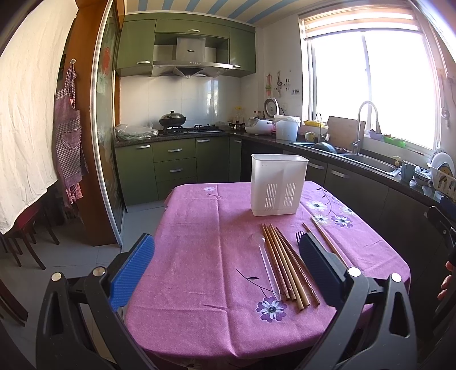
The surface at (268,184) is 96 millimeters above the table.
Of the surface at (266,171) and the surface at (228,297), the surface at (266,171) is higher.
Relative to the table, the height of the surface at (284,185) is 90 millimeters.
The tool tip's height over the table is 170 millimeters.
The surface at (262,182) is 101 millimeters above the table.
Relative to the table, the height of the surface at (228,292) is 0 millimeters.
